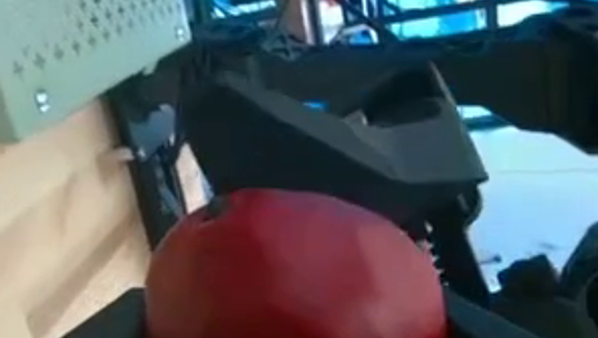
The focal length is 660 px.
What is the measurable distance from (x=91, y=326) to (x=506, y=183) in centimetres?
460.2

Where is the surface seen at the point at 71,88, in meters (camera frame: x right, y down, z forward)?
(-0.095, -0.034, 0.267)

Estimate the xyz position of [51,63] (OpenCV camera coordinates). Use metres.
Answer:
(-0.099, -0.042, 0.254)

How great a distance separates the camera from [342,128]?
0.137m

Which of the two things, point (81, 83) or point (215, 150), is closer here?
point (215, 150)

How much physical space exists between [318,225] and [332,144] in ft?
0.143

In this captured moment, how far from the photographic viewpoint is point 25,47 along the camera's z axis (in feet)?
0.774

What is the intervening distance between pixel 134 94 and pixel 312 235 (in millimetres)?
528

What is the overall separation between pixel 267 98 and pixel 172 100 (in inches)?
19.48

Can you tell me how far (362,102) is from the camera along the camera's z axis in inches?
7.64

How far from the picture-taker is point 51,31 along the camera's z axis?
10.04 inches

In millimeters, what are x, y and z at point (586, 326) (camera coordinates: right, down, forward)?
(63, 35, 150)

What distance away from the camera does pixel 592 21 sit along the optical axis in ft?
1.356

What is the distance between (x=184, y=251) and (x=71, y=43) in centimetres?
21.0

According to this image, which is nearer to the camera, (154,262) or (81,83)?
(154,262)

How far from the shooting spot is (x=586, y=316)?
152mm

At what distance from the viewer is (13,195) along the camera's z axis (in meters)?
0.430

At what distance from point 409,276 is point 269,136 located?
0.147 feet

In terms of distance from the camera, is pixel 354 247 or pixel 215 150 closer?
pixel 354 247

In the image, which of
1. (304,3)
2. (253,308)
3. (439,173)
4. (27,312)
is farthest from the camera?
(304,3)

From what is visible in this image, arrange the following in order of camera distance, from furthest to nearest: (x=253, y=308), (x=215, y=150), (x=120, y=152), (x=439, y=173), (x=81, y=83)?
(x=120, y=152), (x=81, y=83), (x=439, y=173), (x=215, y=150), (x=253, y=308)

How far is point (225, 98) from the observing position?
4.58 inches

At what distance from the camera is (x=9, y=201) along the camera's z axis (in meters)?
0.424
